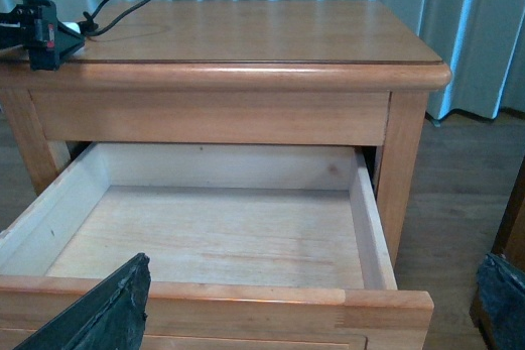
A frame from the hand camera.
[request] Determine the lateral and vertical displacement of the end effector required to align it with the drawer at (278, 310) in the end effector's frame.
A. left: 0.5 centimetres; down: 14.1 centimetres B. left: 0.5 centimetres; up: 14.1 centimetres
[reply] A
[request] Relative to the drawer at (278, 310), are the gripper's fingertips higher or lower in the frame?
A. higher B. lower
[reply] A
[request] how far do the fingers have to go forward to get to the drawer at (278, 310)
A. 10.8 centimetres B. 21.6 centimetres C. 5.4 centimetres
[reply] A
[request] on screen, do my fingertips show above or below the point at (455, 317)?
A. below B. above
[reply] B
